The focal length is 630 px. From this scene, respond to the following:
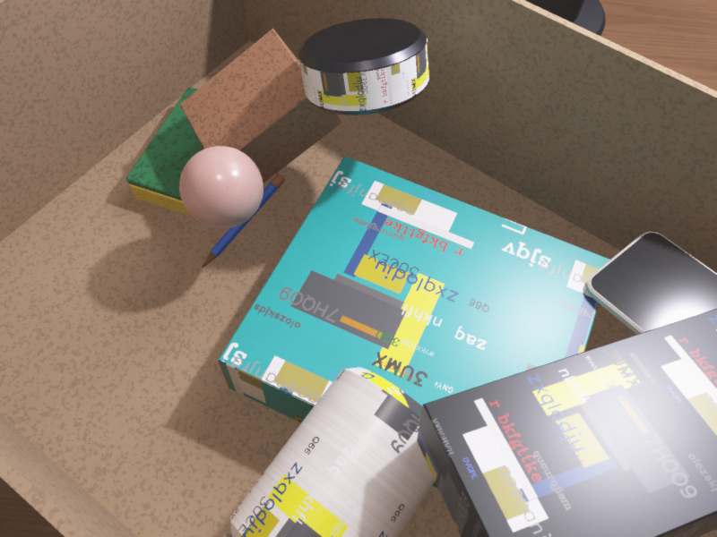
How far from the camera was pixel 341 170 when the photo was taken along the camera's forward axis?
1.583 feet

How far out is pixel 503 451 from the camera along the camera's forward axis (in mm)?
272

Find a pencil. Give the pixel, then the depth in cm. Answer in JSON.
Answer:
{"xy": [237, 230], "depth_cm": 49.1}

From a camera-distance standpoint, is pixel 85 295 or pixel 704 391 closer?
pixel 704 391

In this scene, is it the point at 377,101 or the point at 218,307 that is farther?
the point at 218,307

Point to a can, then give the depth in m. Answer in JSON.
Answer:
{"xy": [365, 65], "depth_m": 0.383}

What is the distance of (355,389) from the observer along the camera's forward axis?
0.33 metres

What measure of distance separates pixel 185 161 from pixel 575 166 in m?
0.31

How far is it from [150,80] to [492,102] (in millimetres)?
290

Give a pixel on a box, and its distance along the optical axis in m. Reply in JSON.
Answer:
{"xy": [408, 297], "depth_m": 0.430}

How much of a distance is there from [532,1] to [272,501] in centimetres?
49.8

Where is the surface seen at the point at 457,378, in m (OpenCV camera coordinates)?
(0.063, 0.070, 0.403)

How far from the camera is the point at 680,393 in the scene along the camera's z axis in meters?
0.29

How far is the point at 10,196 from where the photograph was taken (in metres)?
0.48

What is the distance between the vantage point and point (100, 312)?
475 millimetres

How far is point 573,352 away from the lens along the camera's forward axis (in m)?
0.42

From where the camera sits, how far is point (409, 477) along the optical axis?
31.2 centimetres

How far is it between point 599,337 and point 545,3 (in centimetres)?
31.2

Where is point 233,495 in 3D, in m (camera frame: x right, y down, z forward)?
(-0.082, 0.149, 0.414)

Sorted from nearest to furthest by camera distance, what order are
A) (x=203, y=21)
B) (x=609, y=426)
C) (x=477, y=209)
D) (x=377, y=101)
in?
(x=609, y=426), (x=377, y=101), (x=477, y=209), (x=203, y=21)
